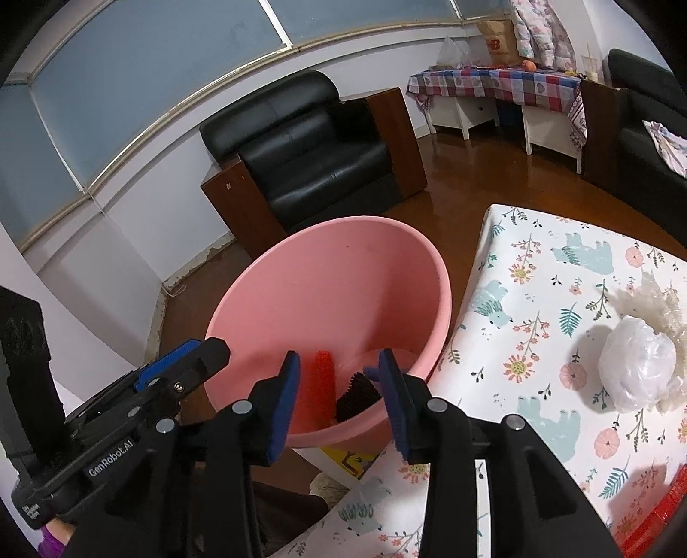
What distance separates the flower-and-elephant-print worktop @ (557, 300) from the camera? Reply in plain English.
Estimated at 6.1 inches.
I'd like to know which is nearer the camera: pixel (185, 234) or pixel (258, 199). Reply in plain English.
Looks like pixel (258, 199).
Give the depth of pixel (546, 205) relative to the camera. Reply in plain English.
Its depth is about 33.7 inches.
Tell me if pixel (168, 113) is nearer to the camera than 21 inches.
No
What's the as-the-crow-flies distance from pixel (168, 113) to the flower-and-elephant-print worktop @ (557, 300)? Reply in plain English.
About 70.7 inches.
Could you check if pixel (275, 418) is closer to the camera than 5 inches?
Yes
How far is pixel (335, 356) from where the picture was taken? Reply in plain English.
It's about 15.2 inches away.
Pixel (408, 455) is how far from the camera? Reply in plain English.
Looks like 2.5 inches.
